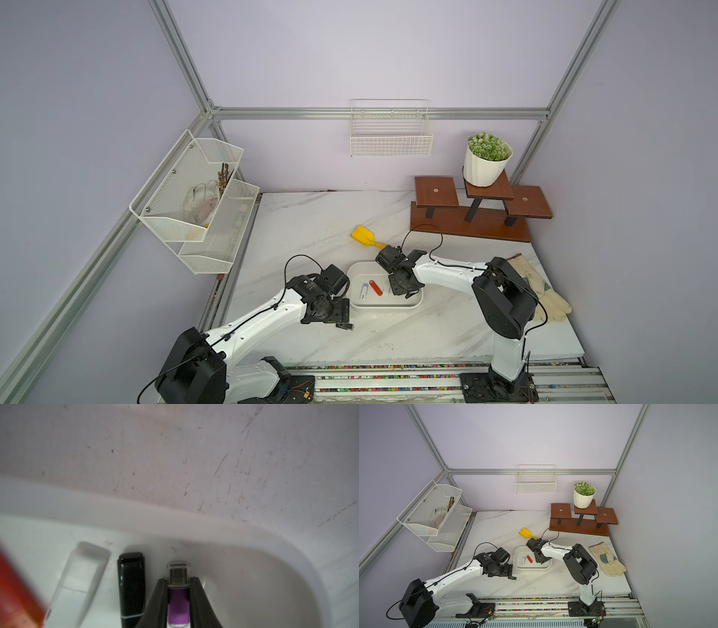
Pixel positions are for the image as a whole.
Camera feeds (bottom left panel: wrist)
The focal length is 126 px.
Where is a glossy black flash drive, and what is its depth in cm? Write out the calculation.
Position in the image: (132, 586)
Edge pixels: (119, 590), (145, 589)
Size in the image = sqrt((145 - 119)^2 + (590 - 589)^2) = 26 px
Physical size ≈ 1.7 cm
Depth = focal length * physical size / size in the image = 126 * 1.7 / 26 = 8.2 cm
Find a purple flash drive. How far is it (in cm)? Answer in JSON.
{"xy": [177, 605], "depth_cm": 7.9}
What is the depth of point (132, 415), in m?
0.079
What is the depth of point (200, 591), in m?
0.073
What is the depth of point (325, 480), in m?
0.119
